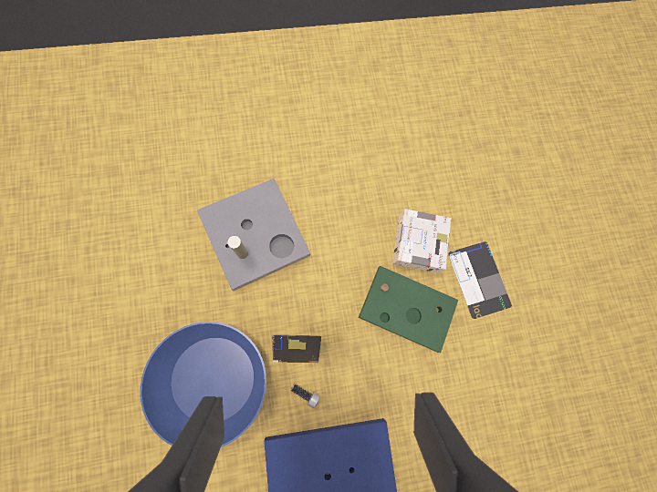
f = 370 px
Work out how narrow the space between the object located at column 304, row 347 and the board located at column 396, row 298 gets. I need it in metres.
0.050

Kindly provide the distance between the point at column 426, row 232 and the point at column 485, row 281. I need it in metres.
0.100

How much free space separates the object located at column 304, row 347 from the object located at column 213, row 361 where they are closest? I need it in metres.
0.015

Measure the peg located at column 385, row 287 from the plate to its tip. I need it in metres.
0.006

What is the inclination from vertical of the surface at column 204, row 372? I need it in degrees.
90

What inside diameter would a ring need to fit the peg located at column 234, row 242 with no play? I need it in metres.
0.013

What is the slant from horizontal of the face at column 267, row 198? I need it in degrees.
0

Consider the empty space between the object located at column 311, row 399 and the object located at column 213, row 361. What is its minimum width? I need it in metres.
0.031

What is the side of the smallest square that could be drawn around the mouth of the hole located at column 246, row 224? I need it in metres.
0.014

